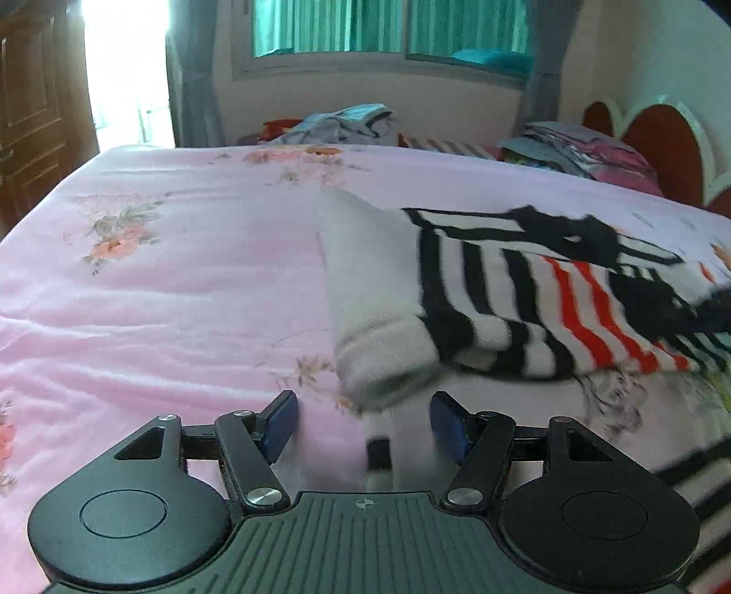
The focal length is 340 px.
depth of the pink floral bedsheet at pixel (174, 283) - 224 millimetres
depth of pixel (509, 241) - 297 millimetres
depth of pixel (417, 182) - 387 millimetres
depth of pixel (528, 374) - 176 millimetres
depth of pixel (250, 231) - 280 millimetres
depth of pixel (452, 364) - 177 millimetres
